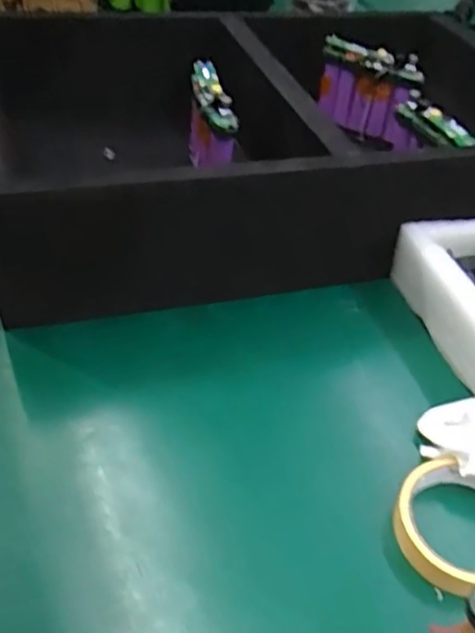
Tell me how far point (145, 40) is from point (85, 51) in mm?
62

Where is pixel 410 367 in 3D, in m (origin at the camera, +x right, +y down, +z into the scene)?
(0.141, 0.042, 0.513)

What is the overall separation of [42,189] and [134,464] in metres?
0.191

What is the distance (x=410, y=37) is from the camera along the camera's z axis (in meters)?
0.763

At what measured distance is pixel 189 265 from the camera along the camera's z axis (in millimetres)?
521

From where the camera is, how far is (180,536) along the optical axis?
0.380 m

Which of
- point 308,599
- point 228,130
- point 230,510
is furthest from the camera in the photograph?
point 228,130

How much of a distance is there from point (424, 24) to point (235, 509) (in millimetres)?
628

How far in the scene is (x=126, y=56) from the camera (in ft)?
2.295

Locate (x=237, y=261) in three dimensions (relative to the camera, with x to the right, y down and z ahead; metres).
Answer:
(0.000, -0.044, 0.537)

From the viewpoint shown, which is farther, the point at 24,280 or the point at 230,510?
the point at 24,280

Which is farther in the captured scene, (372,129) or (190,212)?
(372,129)

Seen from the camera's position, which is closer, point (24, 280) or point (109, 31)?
point (24, 280)

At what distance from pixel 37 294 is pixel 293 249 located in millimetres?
208

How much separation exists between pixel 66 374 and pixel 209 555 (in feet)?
0.582

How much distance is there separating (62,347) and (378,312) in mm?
266

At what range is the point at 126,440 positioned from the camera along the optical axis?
16.93 inches

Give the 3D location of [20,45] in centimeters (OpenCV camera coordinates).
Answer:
(-20.9, -25.9, 66.5)

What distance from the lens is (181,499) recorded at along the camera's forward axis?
0.400 m

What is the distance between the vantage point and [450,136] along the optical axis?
593 millimetres

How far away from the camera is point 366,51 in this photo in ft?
2.400

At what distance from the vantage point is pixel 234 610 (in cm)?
34.6

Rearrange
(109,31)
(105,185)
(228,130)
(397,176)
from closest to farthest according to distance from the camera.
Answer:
1. (105,185)
2. (397,176)
3. (228,130)
4. (109,31)
